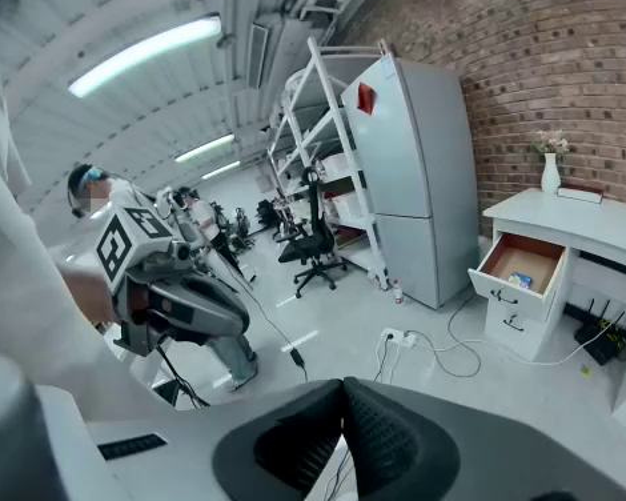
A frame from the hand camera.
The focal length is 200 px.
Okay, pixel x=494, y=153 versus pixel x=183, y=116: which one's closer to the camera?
Pixel x=494, y=153
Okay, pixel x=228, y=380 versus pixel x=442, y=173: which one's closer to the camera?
Pixel x=442, y=173
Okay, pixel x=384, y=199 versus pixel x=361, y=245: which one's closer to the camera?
Pixel x=384, y=199
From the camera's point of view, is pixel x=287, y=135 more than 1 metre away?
Yes
